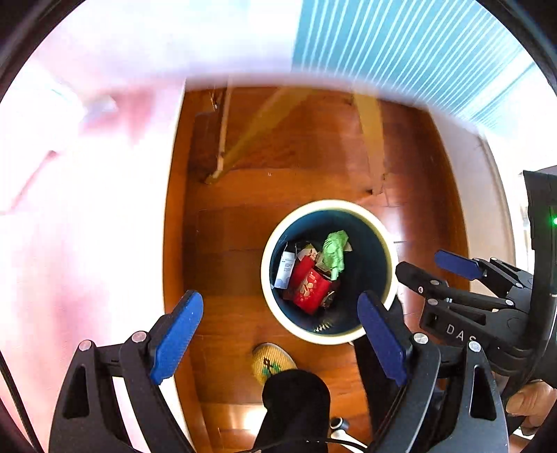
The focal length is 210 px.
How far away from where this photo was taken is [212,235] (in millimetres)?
565

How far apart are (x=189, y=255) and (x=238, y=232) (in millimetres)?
153

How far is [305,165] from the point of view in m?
0.622

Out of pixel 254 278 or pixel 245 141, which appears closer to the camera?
pixel 245 141

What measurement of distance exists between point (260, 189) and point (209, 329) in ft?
1.359

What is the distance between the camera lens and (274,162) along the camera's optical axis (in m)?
0.615

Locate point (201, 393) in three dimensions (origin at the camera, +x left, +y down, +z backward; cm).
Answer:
(22.7, 47.6, -48.4)

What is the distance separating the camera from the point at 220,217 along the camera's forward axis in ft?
1.885

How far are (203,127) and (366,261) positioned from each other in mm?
628

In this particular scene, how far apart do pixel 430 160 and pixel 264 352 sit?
3.010 ft

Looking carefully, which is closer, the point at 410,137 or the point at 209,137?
the point at 209,137

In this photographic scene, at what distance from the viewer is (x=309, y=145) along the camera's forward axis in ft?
2.085

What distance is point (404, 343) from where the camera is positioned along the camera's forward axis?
6.3 centimetres

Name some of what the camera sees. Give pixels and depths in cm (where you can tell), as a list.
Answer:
- round bin (274, 307)
- red packet (309, 287): 45.8 cm
- white carton (285, 266)

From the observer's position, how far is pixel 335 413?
1.637 ft

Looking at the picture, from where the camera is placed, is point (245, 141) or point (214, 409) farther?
point (214, 409)

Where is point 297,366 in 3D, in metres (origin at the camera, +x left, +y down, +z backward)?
(-0.057, 0.371, -0.526)

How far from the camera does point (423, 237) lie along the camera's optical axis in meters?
0.618
